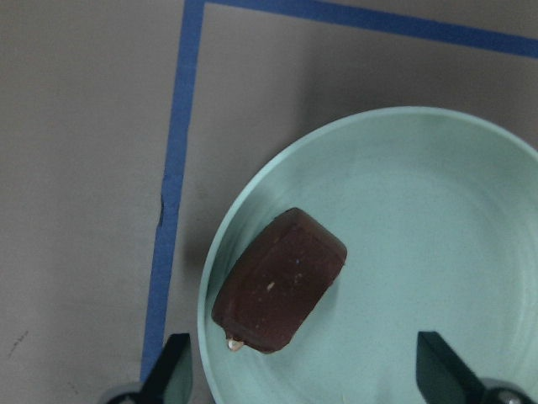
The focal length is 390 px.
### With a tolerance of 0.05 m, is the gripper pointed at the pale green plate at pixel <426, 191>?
Nope.

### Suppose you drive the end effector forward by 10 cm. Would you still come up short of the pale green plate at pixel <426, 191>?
Nope.

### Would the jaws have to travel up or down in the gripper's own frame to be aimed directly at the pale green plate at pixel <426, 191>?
Up.

